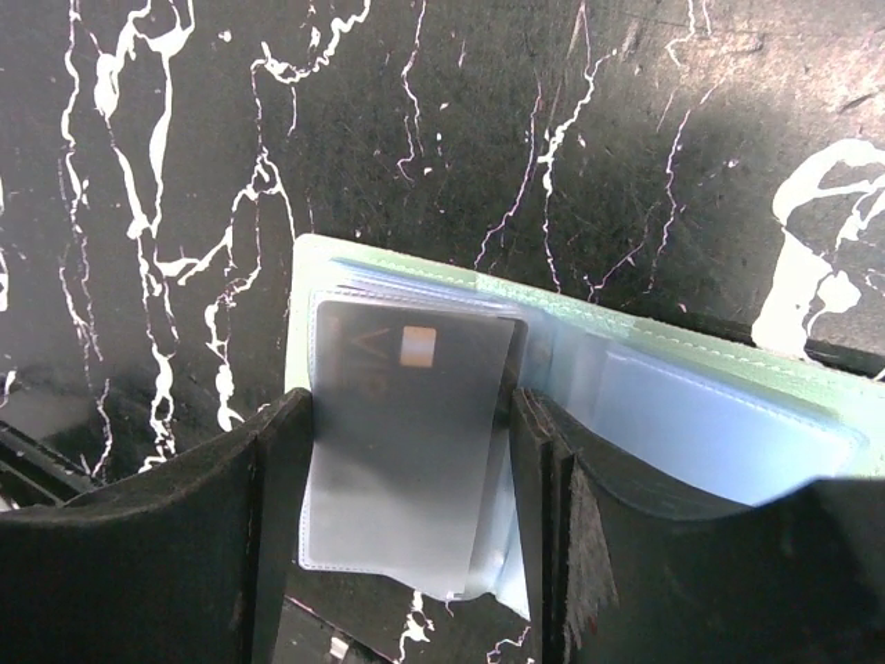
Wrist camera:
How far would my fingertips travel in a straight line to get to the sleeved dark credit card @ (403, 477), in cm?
2.3 centimetres.
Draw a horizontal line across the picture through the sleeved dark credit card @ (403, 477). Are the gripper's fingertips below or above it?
Above.
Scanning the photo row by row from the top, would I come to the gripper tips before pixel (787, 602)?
Yes.
